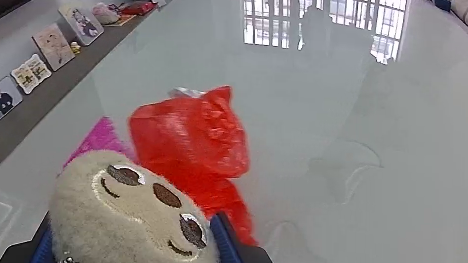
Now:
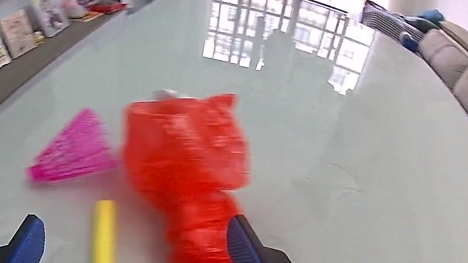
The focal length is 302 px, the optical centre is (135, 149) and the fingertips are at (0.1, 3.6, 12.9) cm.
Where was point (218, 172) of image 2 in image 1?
[214, 163]
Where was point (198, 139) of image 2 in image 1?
[186, 135]
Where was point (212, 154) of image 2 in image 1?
[210, 146]
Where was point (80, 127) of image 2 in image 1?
[98, 133]
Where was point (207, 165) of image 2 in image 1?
[199, 158]
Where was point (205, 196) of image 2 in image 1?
[206, 187]
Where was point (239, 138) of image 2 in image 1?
[235, 128]
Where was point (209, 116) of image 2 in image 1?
[206, 111]
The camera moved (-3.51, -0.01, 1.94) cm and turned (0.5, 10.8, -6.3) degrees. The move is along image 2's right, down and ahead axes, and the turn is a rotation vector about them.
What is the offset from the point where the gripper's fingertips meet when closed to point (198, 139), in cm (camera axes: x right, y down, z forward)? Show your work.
Match in image 1: (186, 135)
Lens distortion: small
Corrected for the turn = (186, 135) rotated by (-0.5, -10.8, 6.3) degrees = (130, 140)
Disparity in x = 130 − 198 = -68 px
Pixels from centre = 130 − 135 = -5 px
Depth = (focal length × move right − pixels from centre × move ahead) ÷ disparity = (302 × (-3.51) − (-5) × 1.94) ÷ (-68) = (-1060.02 − (-9.7)) ÷ (-68) = -1050.32 ÷ (-68) = 15.4 cm
Right of the camera = (x − centre x) × depth ÷ focal length = (198 − 135) × 15.4 ÷ 302 = 3.2 cm
Down from the camera = (y − centre y) × depth ÷ focal length = (139 − 149) × 15.4 ÷ 302 = -0.5 cm
From the fingertips = (right, down, depth) − fingertips = (3.2, -0.5, 15.4) − (0.1, 3.6, 12.9) = (3.1, -4.1, 2.5) cm
Between the fingers? no
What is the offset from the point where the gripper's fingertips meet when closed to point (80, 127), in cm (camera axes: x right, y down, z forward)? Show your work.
Match in image 1: (98, 133)
Lens distortion: small
Corrected for the turn = (98, 133) rotated by (-0.5, -10.8, 6.3) degrees = (40, 128)
Disparity in x = 40 − 80 = -40 px
Pixels from centre = 40 − 135 = -95 px
Depth = (focal length × move right − pixels from centre × move ahead) ÷ disparity = (302 × (-3.51) − (-95) × 1.94) ÷ (-40) = (-1060.02 − (-184.3)) ÷ (-40) = -875.72 ÷ (-40) = 21.9 cm
Right of the camera = (x − centre x) × depth ÷ focal length = (80 − 135) × 21.9 ÷ 302 = -4.0 cm
Down from the camera = (y − centre y) × depth ÷ focal length = (127 − 149) × 21.9 ÷ 302 = -1.6 cm
From the fingertips = (right, down, depth) − fingertips = (-4.0, -1.6, 21.9) − (0.1, 3.6, 12.9) = (-4.1, -5.2, 9.0) cm
Between the fingers? no
